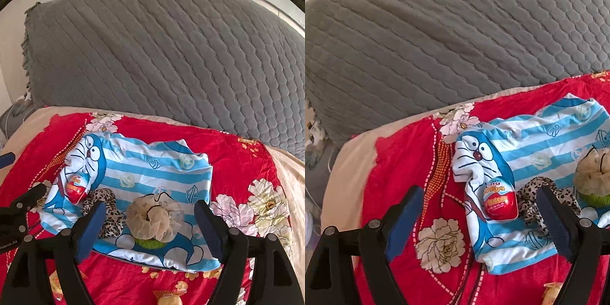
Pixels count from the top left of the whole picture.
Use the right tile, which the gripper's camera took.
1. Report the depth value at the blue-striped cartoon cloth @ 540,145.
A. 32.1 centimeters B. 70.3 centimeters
A
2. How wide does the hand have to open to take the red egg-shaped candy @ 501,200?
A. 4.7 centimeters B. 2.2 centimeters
A
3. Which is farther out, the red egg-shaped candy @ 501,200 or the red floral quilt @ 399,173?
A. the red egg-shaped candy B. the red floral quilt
B
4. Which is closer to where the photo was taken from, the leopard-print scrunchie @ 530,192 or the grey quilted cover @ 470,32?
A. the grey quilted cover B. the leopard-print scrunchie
B
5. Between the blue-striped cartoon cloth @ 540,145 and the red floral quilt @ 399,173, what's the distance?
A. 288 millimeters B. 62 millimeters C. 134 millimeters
A
